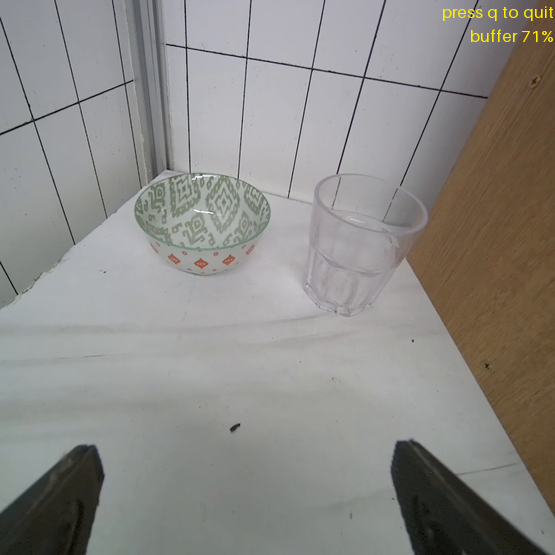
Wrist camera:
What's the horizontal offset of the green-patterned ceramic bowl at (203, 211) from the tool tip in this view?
0.032 metres left
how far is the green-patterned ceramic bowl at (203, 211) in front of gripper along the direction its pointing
About 0.254 metres
